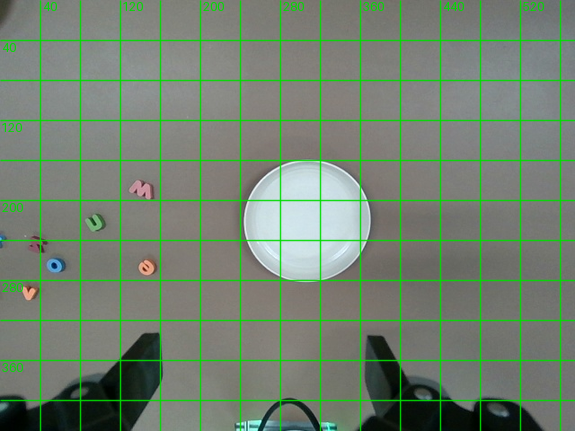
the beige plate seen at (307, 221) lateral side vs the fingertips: right
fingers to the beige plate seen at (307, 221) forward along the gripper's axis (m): 0.40
